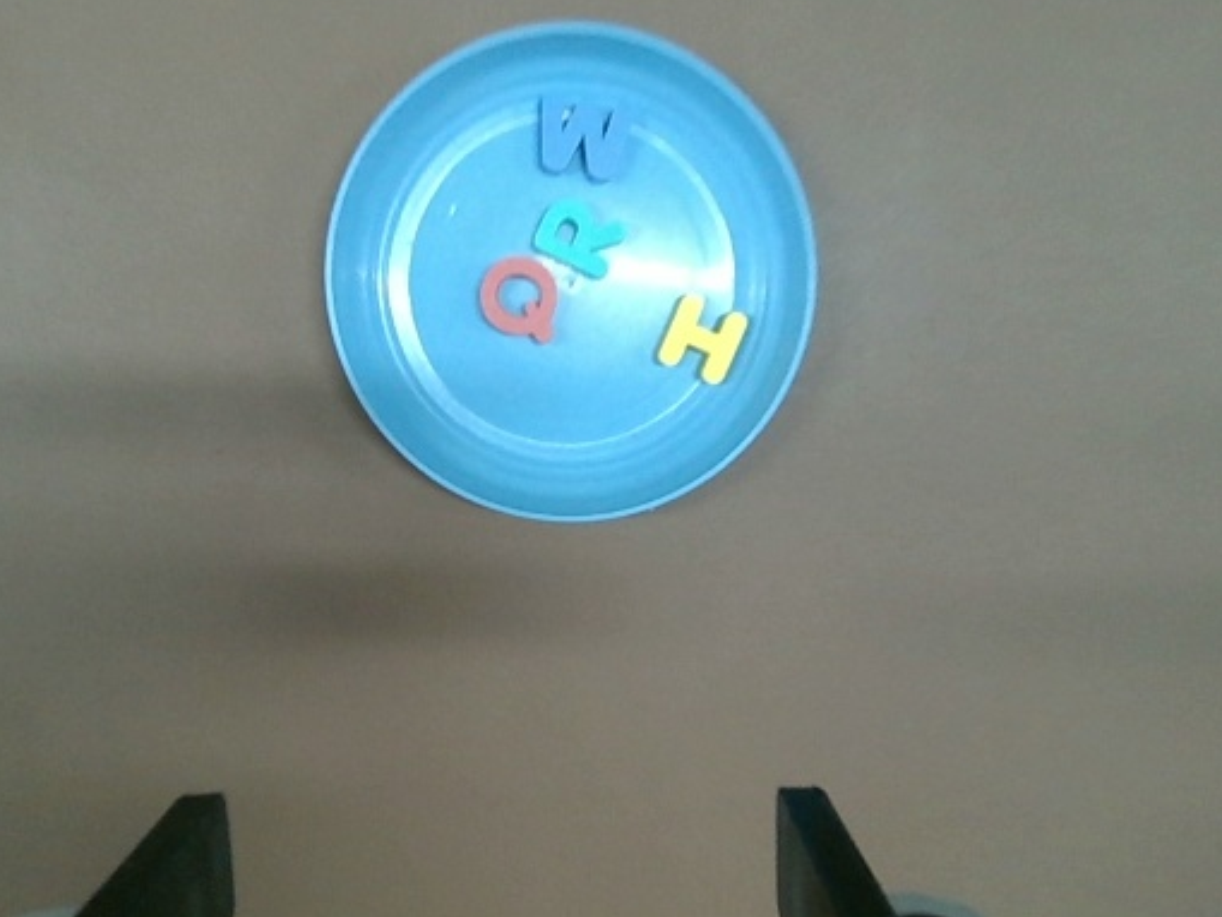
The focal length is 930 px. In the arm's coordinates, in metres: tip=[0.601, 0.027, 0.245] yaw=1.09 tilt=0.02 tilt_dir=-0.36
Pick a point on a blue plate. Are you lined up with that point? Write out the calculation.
Blue plate: pixel (574, 250)
Where the gripper would land: (535, 524)
Error right in the image ≈ 0.019 m
Error up in the image ≈ 0.116 m
Image right, in the arm's axes = (cos(yaw), sin(yaw)) = (cos(1.09), sin(1.09)) = (0.462, 0.887)
Image up, in the arm's axes = (-sin(yaw), cos(yaw)) = (-0.887, 0.462)
Move = error right · image right + error up · image up = 0.019 · (0.462, 0.887) + 0.116 · (-0.887, 0.462) = (-0.094, 0.070) m
Goal = tip + move = (0.601, 0.027) + (-0.094, 0.070) = (0.507, 0.097) m
Distance to move = √((-0.094)² + 0.070²) = 0.117 m
Lined up (within 0.02 m)? 0.117 ≥ 0.02, so no
